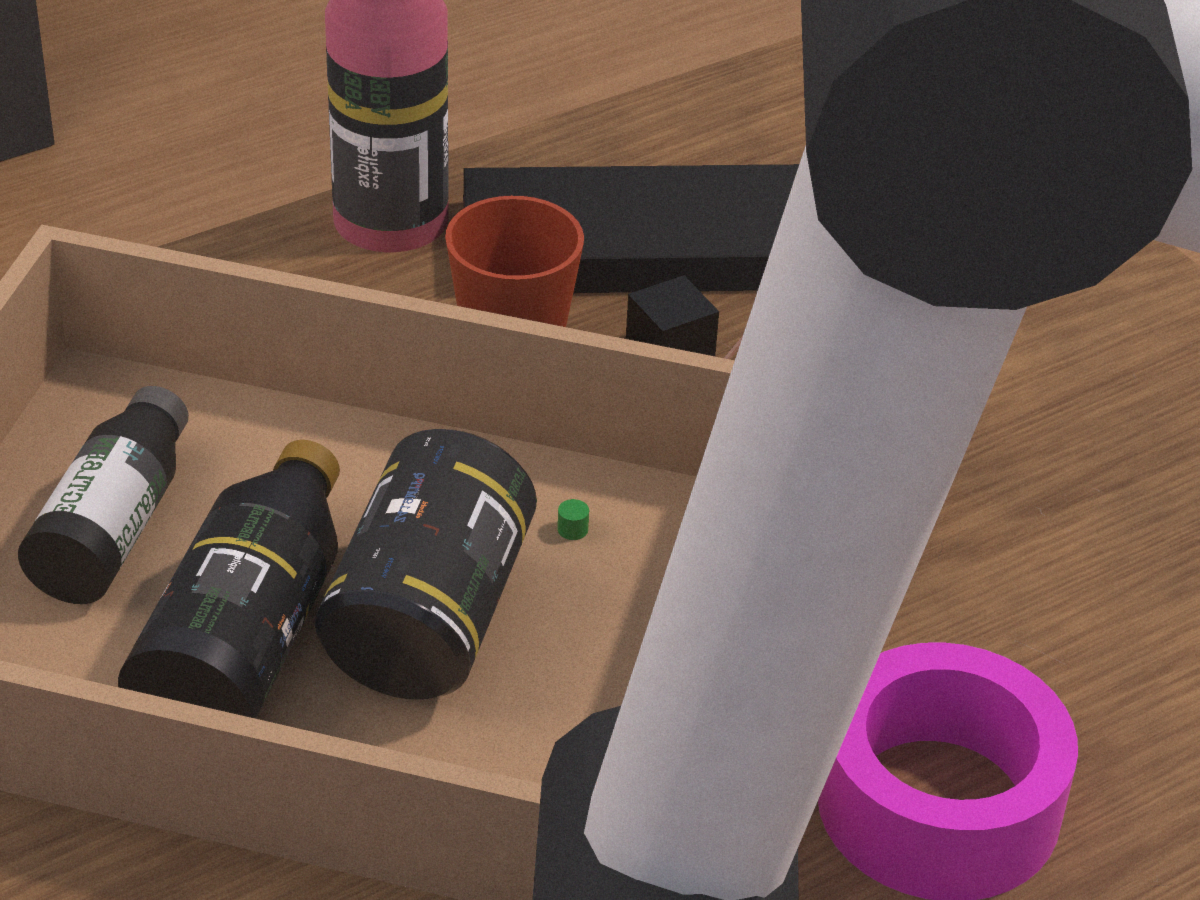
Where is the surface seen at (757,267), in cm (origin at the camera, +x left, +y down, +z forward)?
(-8.7, -10.1, 138.5)

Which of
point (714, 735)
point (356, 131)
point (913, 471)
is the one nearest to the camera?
point (913, 471)

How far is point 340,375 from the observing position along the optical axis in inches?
50.94

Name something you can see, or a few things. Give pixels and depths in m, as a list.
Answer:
- block [673,317]: 1.319 m
- bottle [105,499]: 1.183 m

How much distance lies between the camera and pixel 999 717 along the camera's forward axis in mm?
1124

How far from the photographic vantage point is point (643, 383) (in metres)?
1.244

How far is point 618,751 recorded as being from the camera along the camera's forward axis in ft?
2.673

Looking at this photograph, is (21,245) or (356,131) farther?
(21,245)

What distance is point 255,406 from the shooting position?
1303mm

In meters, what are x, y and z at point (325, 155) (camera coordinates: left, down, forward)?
(0.283, -0.303, 2.570)

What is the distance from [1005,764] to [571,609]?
0.219 m

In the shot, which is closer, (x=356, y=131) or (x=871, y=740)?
(x=871, y=740)

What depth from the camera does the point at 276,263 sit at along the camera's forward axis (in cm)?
139.9

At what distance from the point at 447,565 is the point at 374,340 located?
19.3 cm

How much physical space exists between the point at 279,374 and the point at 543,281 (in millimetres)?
150

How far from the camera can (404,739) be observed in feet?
3.725

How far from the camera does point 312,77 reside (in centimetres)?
267.6

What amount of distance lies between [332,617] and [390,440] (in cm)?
18.7
